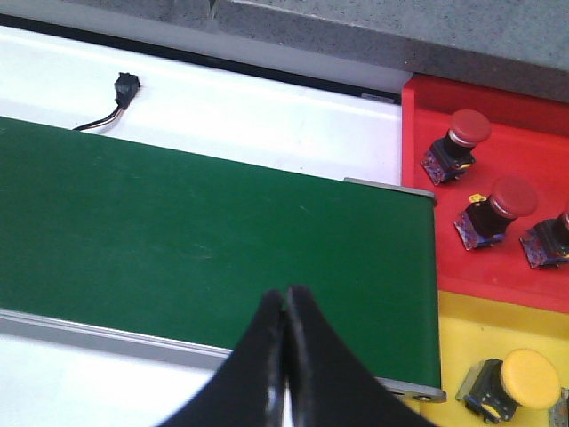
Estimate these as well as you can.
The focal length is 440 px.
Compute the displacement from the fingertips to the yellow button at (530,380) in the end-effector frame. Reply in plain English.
You'd move 15.5 centimeters to the right, 13.4 centimeters down and 12.8 centimeters forward.
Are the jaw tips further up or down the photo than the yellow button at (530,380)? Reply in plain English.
In the photo, the jaw tips appear further up.
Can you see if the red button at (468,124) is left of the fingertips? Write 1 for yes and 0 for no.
0
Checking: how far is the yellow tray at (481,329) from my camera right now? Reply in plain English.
The yellow tray at (481,329) sits about 37.5 centimeters away.
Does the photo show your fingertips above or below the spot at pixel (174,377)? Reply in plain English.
The fingertips appear above the spot at pixel (174,377) in the photo.
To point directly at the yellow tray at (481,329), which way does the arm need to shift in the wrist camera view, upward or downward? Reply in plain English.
It has to go down to point at the yellow tray at (481,329).
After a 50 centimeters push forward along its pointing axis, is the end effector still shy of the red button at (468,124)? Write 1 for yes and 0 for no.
0
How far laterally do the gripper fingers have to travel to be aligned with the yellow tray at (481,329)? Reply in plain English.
From here, 16.5 centimeters to the right.
